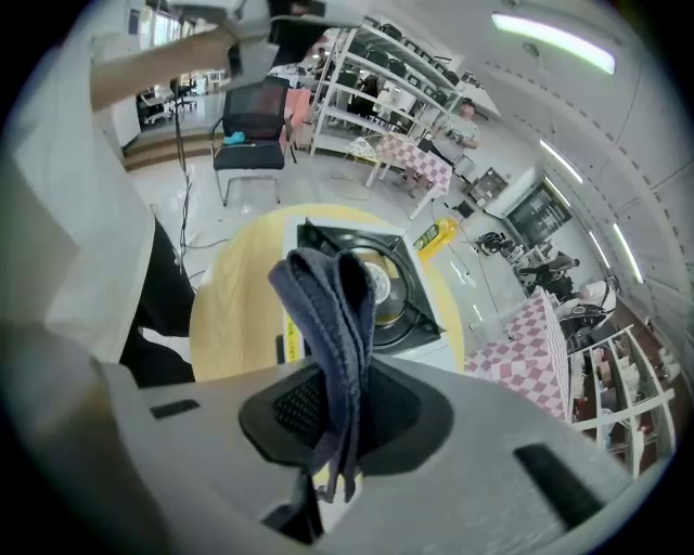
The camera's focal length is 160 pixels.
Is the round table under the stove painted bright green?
No, the round table is a light yellowish wood colour.

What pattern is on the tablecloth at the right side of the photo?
It has a pink and white checkered pattern.

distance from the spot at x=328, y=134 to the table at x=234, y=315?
3085 millimeters

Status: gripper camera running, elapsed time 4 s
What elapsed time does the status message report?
4 s

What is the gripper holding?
A dark blue-grey cloth

